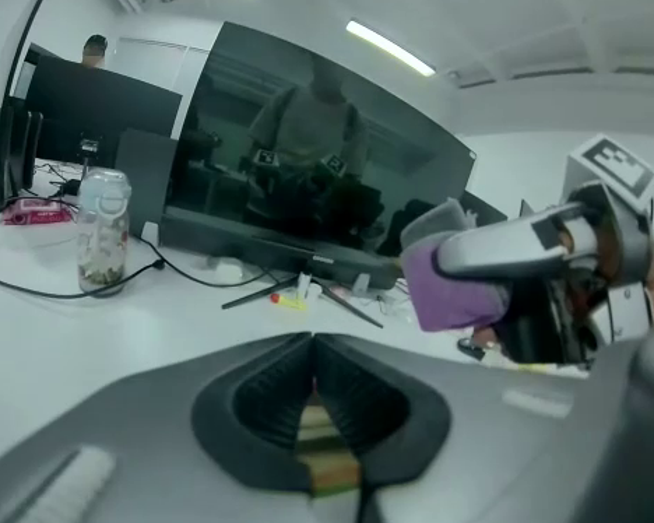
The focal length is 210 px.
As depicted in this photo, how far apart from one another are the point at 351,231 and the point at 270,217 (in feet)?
0.537

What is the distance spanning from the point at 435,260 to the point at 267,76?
35.6 cm

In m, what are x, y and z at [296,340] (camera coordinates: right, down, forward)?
(-0.015, 0.040, 0.104)

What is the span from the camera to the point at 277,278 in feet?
1.634

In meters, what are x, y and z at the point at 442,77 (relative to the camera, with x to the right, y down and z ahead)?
(2.139, -3.148, 2.661)

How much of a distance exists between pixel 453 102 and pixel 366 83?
4.252m

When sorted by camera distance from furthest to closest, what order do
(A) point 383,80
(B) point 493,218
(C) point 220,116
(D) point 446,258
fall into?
(A) point 383,80 > (B) point 493,218 > (C) point 220,116 > (D) point 446,258

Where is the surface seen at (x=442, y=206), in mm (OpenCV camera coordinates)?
(86, -39, 144)

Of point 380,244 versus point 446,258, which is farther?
point 380,244

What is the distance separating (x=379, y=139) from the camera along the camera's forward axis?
0.355m

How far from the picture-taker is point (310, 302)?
467mm

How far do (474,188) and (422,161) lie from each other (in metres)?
2.942

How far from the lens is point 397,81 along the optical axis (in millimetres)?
2550

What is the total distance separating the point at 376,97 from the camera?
1.042 feet

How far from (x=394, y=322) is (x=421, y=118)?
46.5 centimetres

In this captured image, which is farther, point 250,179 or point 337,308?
point 337,308

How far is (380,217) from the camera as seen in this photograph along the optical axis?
1.413ft

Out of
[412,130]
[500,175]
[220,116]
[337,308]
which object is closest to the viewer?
[220,116]

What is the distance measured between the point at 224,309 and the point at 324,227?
0.771 ft

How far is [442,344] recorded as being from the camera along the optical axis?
1.524 ft

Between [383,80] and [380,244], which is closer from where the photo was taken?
[380,244]

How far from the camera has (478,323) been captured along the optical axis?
0.129 m

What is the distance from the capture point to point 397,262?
0.502m
